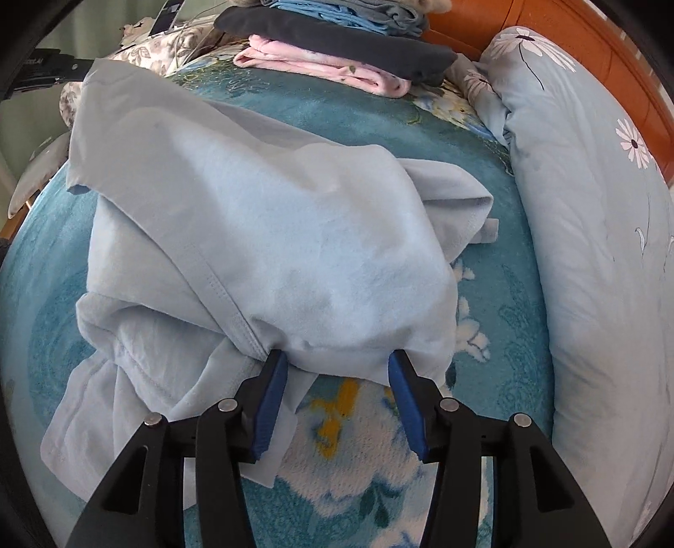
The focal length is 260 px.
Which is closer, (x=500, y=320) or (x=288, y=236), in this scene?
(x=288, y=236)

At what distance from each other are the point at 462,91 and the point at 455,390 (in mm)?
589

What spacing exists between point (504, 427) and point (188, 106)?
237 millimetres

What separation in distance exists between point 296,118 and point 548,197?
0.284 metres

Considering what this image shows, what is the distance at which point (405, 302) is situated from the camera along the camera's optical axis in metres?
0.101

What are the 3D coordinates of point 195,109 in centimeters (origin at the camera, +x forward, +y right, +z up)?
(12.3, -9.5, 12.1)

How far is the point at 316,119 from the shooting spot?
0.244 m

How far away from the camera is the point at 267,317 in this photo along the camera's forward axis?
11.1 cm

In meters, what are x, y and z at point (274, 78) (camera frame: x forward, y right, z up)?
(0.294, -0.095, 0.328)

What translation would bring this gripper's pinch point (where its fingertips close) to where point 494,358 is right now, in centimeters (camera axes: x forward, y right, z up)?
(2.4, 11.0, -1.2)

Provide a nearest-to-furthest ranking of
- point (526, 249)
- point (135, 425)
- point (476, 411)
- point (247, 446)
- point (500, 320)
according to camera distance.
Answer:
1. point (247, 446)
2. point (135, 425)
3. point (476, 411)
4. point (500, 320)
5. point (526, 249)

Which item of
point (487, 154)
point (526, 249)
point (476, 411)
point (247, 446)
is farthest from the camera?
point (487, 154)

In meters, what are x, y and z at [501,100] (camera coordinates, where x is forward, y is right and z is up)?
(0.290, 0.289, 0.329)

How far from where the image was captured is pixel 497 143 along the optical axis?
0.318 m

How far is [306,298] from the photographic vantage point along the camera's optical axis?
107 mm

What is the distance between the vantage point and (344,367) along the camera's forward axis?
0.122 meters

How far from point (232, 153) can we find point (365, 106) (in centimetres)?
26.7

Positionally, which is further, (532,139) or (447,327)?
(532,139)

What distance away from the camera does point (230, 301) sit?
0.364 feet

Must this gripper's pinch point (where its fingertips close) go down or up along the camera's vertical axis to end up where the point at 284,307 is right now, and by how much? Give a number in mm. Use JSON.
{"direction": "up", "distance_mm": 29}

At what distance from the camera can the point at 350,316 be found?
10.6 centimetres

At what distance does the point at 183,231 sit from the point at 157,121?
0.080m

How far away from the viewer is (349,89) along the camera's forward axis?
0.306 meters

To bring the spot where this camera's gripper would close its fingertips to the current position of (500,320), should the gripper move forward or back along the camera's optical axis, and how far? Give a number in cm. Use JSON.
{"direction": "forward", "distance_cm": 3.9}

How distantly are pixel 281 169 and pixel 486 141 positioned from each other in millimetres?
379

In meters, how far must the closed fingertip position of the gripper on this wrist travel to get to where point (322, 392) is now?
0.020

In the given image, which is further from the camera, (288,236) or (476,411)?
(476,411)
